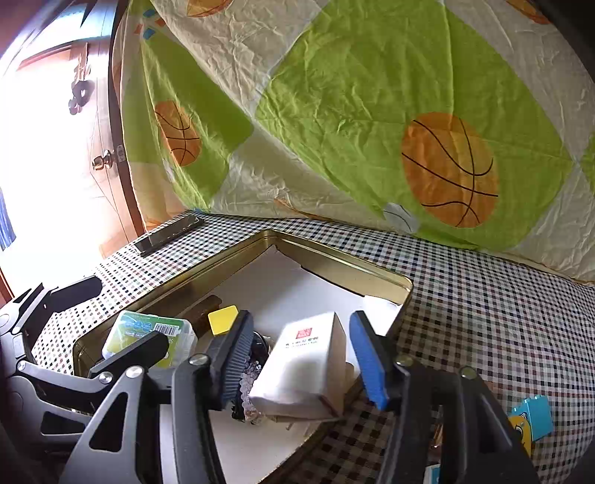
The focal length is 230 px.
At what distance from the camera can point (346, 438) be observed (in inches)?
4.82

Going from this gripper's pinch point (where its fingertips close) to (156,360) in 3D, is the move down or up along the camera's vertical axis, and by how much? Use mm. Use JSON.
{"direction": "down", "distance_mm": 20}

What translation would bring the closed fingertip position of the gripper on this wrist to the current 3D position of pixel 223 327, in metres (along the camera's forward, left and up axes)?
(0.056, 0.068, -0.025)

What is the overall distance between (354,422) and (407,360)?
104mm

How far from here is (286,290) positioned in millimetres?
257

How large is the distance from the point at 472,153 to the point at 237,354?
0.334 metres

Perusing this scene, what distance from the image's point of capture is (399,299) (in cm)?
20.7

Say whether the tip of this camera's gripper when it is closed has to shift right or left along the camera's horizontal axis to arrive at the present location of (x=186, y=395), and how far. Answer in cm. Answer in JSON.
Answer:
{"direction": "left", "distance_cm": 3.6}

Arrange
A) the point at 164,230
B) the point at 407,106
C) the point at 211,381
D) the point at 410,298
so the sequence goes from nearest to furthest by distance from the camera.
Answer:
the point at 211,381 → the point at 410,298 → the point at 407,106 → the point at 164,230

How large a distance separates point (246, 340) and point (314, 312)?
138 mm

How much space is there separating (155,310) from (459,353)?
12.33 inches

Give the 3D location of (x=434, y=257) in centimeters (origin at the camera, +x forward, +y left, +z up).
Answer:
(30.0, -20.0, -0.2)

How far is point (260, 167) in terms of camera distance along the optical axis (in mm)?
386

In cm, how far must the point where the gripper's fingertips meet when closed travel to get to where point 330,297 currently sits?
12.2

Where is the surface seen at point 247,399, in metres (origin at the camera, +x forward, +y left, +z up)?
(0.126, 0.035, -0.094)

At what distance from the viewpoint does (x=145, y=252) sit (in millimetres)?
362

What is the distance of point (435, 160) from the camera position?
24.6 cm

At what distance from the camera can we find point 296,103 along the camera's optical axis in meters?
0.280

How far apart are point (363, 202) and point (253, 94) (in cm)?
25.4

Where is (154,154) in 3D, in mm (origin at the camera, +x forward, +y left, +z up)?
(464, 382, 267)

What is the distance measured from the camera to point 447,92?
0.187 meters

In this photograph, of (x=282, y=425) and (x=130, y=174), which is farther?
(x=130, y=174)

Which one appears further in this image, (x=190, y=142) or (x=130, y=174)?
(x=130, y=174)

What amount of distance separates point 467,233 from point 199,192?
1.652 feet

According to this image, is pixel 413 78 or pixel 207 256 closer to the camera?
pixel 413 78

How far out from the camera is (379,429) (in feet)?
0.410

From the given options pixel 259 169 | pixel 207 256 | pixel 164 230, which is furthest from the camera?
pixel 164 230
